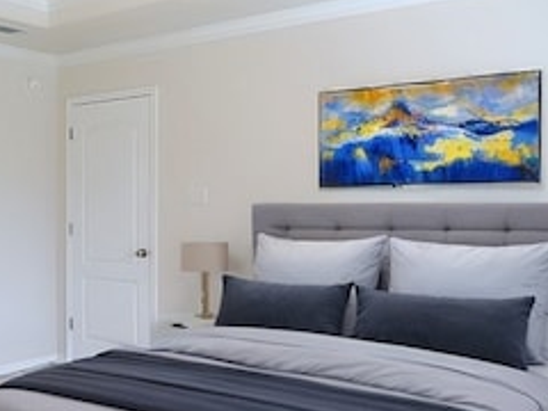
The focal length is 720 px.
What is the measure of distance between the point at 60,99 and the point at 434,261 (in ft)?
11.0

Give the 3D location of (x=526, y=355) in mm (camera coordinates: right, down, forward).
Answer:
(1021, 619, 3073)

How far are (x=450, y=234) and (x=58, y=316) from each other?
3.25 metres

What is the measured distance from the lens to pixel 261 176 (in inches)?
181

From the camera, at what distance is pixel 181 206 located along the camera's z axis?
493 centimetres

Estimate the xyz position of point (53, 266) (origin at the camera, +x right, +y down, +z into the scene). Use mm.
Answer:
(-1777, 486, 5564)

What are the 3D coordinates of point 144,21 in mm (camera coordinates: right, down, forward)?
(-838, -1172, 4541)

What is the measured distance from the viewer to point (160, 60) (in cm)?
499

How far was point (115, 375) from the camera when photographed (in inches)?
107

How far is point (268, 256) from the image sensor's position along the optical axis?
13.2 ft

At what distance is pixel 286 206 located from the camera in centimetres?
437

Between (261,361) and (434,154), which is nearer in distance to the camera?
(261,361)

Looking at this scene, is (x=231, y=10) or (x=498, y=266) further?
(x=231, y=10)

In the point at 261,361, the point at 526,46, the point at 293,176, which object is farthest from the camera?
the point at 293,176

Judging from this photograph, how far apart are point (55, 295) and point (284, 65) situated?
264cm

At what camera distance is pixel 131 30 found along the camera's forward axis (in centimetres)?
477

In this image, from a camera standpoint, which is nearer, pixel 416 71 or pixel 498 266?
pixel 498 266

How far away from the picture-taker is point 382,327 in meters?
3.26

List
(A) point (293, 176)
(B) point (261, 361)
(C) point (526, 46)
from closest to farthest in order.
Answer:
(B) point (261, 361)
(C) point (526, 46)
(A) point (293, 176)

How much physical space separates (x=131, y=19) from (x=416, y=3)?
67.9 inches

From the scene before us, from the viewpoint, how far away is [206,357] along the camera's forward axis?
3.09 m

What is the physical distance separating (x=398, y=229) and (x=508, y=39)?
1105 millimetres

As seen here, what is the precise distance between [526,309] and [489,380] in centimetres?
52
